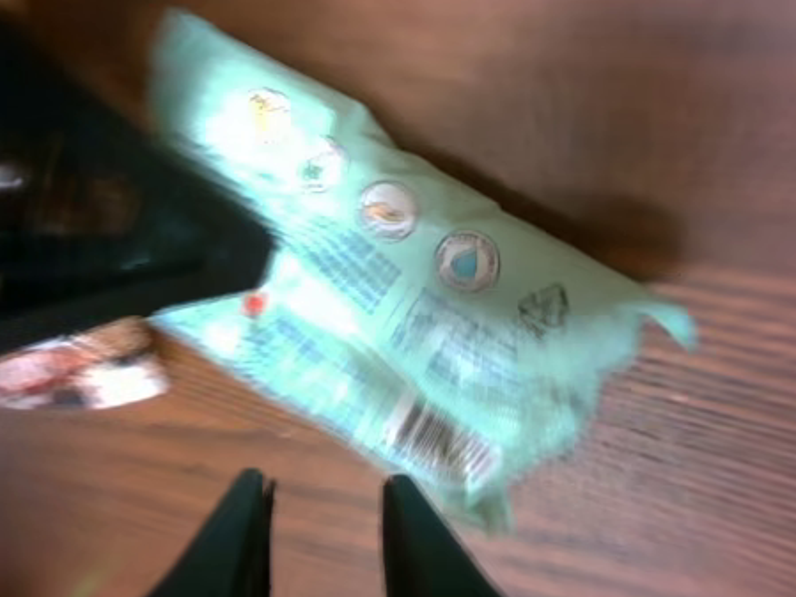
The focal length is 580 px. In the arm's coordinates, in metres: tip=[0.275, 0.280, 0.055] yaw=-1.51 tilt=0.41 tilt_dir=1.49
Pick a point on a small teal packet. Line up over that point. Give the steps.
Small teal packet: at (431, 328)
Where the gripper would land: (415, 384)
Gap right in the image: about 0.003 m
Gap up in the image: about 0.014 m
Image right, in the arm's axes = (cos(yaw), sin(yaw)) = (cos(-1.51), sin(-1.51)) = (0.061, -0.998)
Image up, in the arm's axes = (-sin(yaw), cos(yaw)) = (0.998, 0.061)
Move = gap right * image right + gap up * image up = 0.003 * (0.061, -0.998) + 0.014 * (0.998, 0.061) = (0.014, -0.002) m
New position = tip + move = (0.275, 0.280) + (0.014, -0.002) = (0.289, 0.278) m
Length of the move = sqrt(0.014^2 + (-0.002)^2) = 0.014 m
Lined up already (within 0.02 m)? 0.014 < 0.02, so yes
